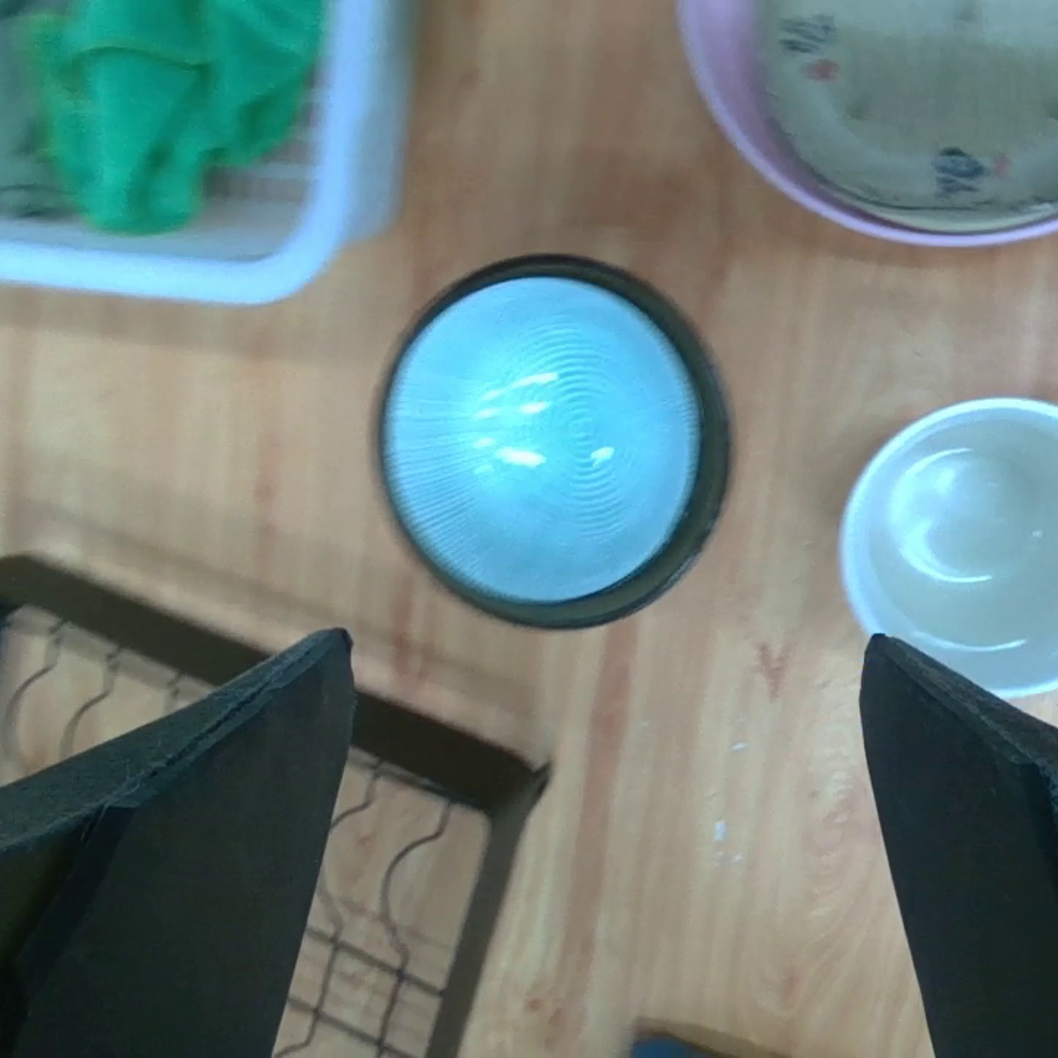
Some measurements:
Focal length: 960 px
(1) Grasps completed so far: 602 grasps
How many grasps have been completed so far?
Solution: 602 grasps
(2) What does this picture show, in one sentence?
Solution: It shows a gripper's view down onto a wooden surface holding a shiny round pale blue object, a few containers and a dark wire-grid frame.
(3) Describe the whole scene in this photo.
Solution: A gripper's two dark jaws reach in from the lower corners over a light wood-grain surface. In the middle is a round, dark-rimmed object with a shiny pale blue ridged face, and a white bowl-like container sits to its right. A white basket with green cloth, a pink-rimmed round container and a dark frame with wavy wires lie around them.
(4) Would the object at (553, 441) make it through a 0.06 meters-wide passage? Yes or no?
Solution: no
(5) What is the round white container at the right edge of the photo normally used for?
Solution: Holding food or liquid
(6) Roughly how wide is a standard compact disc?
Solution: About 12 centimetres
